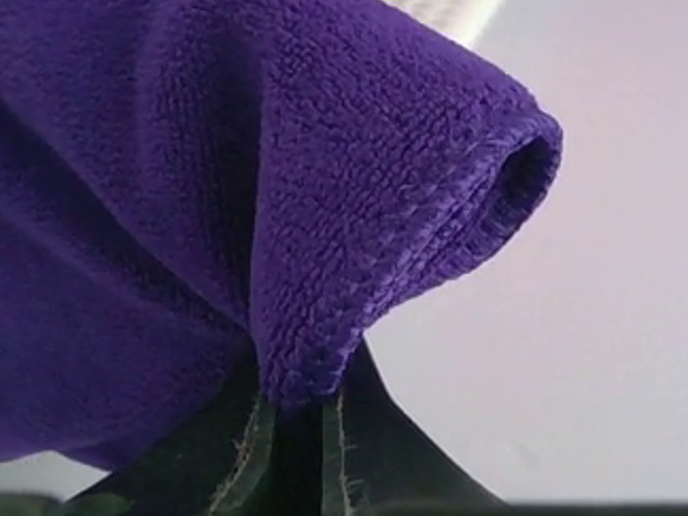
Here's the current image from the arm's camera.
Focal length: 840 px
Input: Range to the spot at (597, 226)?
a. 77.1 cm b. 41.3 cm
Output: b
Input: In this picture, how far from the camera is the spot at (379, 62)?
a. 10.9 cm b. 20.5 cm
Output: a
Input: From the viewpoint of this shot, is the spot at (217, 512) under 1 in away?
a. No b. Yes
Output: a
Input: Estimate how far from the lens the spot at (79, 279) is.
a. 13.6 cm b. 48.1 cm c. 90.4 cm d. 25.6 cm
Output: a
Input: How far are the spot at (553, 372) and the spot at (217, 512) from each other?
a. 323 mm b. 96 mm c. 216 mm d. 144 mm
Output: a
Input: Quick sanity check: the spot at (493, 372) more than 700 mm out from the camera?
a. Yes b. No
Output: b
